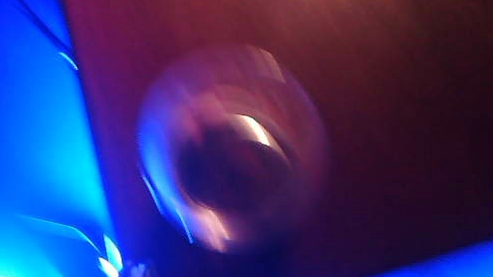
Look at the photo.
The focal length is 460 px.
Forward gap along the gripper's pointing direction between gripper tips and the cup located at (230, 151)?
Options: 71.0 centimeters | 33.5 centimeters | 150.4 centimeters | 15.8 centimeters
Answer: 15.8 centimeters
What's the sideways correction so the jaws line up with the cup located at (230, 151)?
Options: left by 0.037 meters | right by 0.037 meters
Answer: right by 0.037 meters
